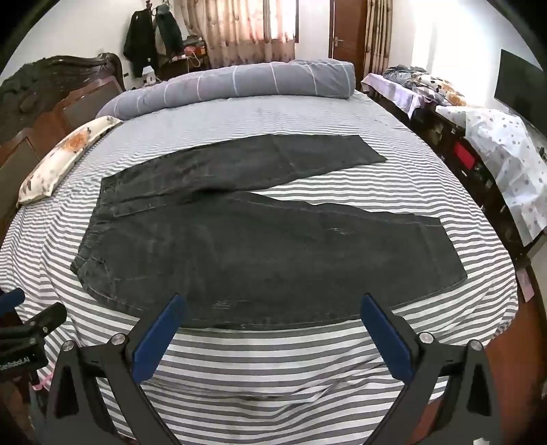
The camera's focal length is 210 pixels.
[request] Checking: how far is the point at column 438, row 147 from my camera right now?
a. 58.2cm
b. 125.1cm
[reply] b. 125.1cm
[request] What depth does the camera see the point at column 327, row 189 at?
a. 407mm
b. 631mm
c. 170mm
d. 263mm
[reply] a. 407mm
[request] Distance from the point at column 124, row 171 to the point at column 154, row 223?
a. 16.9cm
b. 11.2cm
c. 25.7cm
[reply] c. 25.7cm
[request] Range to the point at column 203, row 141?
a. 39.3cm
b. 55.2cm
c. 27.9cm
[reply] b. 55.2cm
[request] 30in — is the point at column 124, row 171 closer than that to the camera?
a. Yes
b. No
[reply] a. Yes
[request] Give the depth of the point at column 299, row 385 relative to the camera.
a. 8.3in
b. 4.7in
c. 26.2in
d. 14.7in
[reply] a. 8.3in
